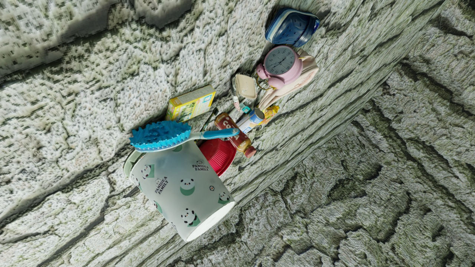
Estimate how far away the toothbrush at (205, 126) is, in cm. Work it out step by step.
Edges: (217, 108), (194, 141)
Physical size across the view ≈ 13.7 cm
Size in the image = √((217 - 194)² + (141 - 108)²) = 40 px
Focal length ≈ 340 px
Depth = focal length · physical size / size in the image = 340 · 13.7 / 40 = 116.5 cm
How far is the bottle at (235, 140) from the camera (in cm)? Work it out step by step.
Edges: (218, 115), (252, 155)
Physical size across the view ≈ 18.1 cm
Size in the image = √((252 - 218)² + (155 - 115)²) = 52 px
Depth = focal length · physical size / size in the image = 340 · 18.1 / 52 = 118.3 cm
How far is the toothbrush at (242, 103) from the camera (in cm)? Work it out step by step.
Edges: (232, 83), (232, 114)
Physical size across the view ≈ 11.1 cm
Size in the image = 114 - 83 = 31 px
Depth = focal length · physical size / size in the image = 340 · 11.1 / 31 = 121.7 cm
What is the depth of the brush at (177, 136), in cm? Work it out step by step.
Edges: (134, 147), (237, 128)
Physical size across the view ≈ 29.1 cm
Size in the image = √((237 - 134)² + (147 - 128)²) = 105 px
Depth = focal length · physical size / size in the image = 340 · 29.1 / 105 = 94.2 cm
